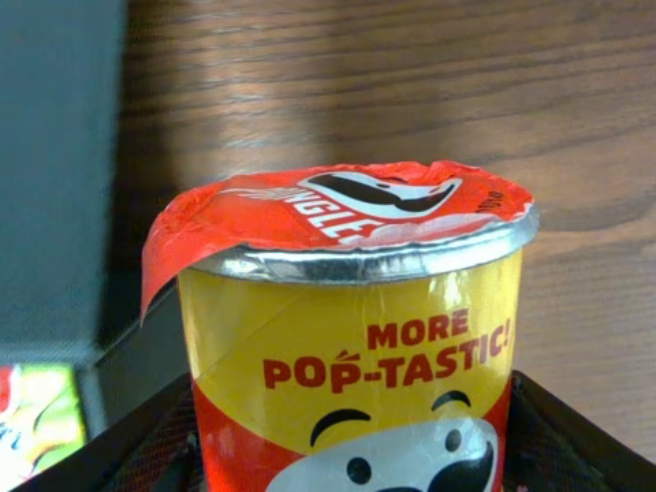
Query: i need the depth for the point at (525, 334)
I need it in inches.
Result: 7.8
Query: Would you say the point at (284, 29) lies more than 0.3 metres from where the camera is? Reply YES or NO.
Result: NO
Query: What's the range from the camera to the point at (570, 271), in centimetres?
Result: 19.1
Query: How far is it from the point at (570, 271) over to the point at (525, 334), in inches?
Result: 1.4
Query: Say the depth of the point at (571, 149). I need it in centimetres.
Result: 17.7
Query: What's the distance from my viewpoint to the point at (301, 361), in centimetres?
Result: 6.1
